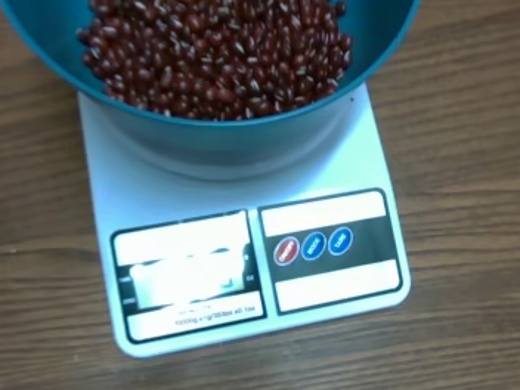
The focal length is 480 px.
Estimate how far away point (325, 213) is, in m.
0.251
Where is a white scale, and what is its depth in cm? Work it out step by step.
Pixel: (259, 254)
Edges: (96, 228), (391, 182)
Size in pixels = √((391 − 96)² + (228 − 182)²) = 299 px
Actual size ≈ 15.2 cm
Depth = focal length × actual size / size in pixels = 480 × 15.2 / 299 = 24.4 cm
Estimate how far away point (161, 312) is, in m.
0.234
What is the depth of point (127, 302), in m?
0.232
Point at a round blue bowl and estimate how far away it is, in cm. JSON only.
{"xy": [45, 11], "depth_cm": 19.7}
